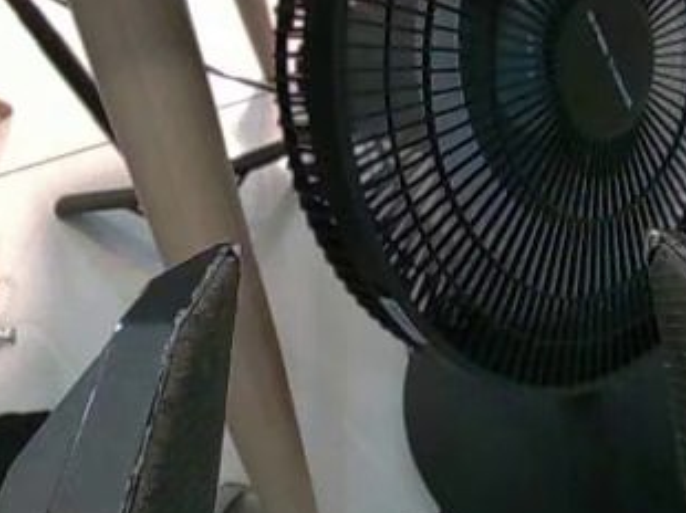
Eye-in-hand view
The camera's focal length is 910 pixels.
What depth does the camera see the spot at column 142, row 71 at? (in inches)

13.6 in

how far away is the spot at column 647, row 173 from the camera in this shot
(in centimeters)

44.2 cm

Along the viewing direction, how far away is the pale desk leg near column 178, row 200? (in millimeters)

392 mm

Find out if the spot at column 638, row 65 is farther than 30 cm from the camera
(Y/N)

Y

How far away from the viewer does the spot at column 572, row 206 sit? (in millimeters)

412 mm

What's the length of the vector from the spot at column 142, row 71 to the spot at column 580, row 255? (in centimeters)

21.8 cm

